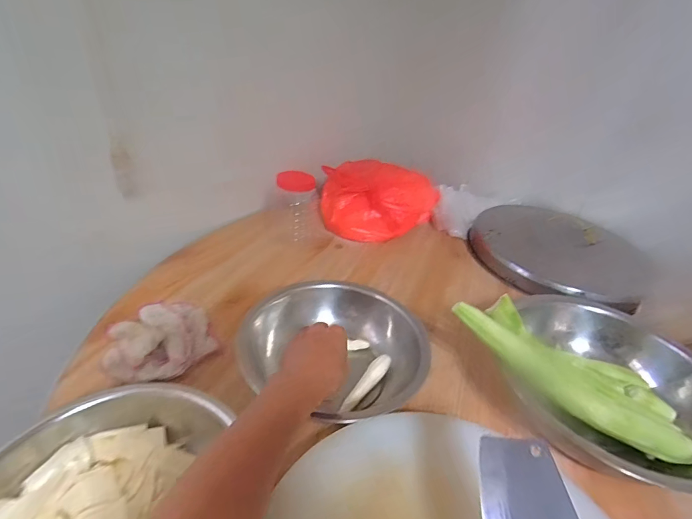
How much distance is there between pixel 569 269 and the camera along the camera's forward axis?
40.58 inches

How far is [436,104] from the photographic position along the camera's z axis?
1.045 metres

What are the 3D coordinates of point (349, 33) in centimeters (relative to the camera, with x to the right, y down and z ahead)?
(0.8, -60.7, 101.6)

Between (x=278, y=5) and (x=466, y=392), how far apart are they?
39.89 inches

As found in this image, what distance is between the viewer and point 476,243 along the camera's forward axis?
0.955 meters

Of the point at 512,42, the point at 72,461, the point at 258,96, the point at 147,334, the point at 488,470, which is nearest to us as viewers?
the point at 488,470

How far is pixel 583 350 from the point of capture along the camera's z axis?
638 millimetres

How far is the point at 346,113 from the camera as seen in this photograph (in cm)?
115.8

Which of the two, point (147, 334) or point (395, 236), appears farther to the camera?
point (395, 236)

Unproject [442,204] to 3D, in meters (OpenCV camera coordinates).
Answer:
(0.278, -0.160, 1.094)

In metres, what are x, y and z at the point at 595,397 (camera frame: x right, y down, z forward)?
(0.346, 0.192, 0.524)

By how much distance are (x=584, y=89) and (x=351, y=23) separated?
591 millimetres

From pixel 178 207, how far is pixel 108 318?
0.838ft

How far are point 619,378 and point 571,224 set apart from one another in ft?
1.631

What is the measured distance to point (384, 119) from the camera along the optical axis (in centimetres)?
114.0

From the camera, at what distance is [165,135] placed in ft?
2.411

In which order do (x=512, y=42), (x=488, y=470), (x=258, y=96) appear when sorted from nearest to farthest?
(x=488, y=470)
(x=512, y=42)
(x=258, y=96)

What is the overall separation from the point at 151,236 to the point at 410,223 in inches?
24.04

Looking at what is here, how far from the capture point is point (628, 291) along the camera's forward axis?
90.0cm

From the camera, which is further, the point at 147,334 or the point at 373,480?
the point at 147,334

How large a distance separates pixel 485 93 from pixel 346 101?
39.6 centimetres

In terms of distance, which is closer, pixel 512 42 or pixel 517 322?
pixel 517 322

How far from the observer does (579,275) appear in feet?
3.305
